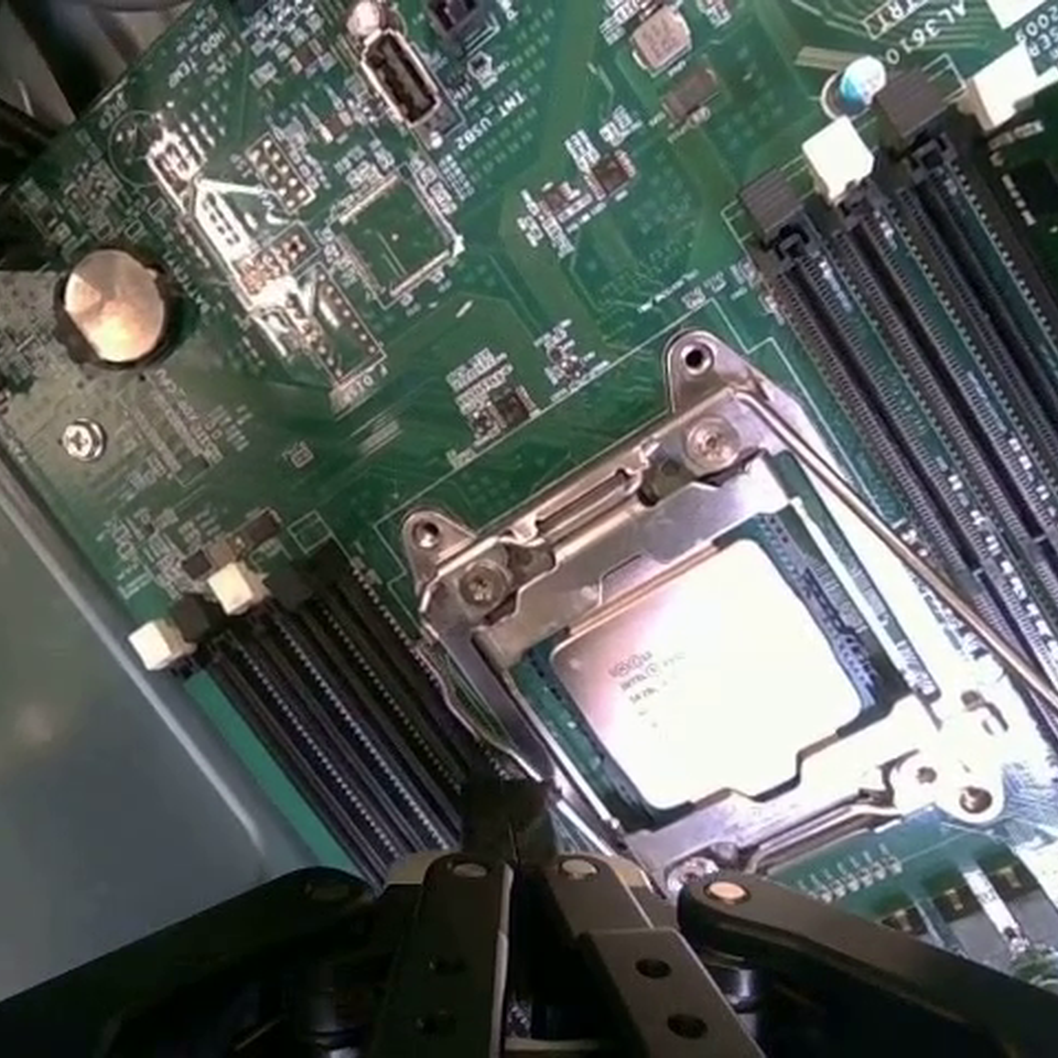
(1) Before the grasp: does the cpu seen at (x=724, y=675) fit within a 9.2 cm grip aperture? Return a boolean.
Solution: True
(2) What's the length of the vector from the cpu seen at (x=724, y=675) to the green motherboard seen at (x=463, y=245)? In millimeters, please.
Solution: About 87 mm.
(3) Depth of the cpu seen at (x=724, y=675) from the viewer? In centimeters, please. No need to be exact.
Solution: About 15 cm.
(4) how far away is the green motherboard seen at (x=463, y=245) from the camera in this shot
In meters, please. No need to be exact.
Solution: About 0.15 m.
